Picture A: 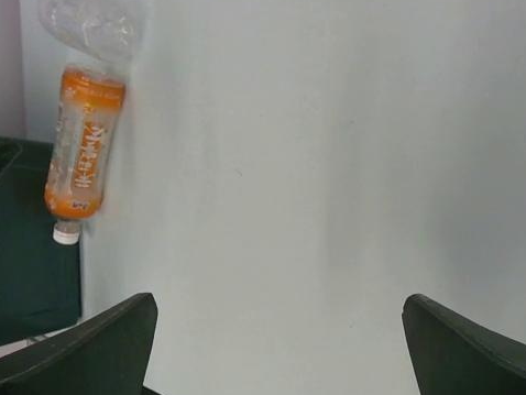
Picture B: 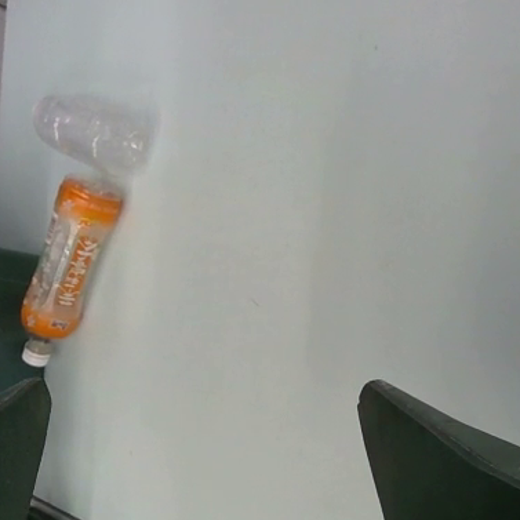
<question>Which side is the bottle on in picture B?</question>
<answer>left</answer>
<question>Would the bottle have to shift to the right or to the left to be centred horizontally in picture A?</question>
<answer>right</answer>
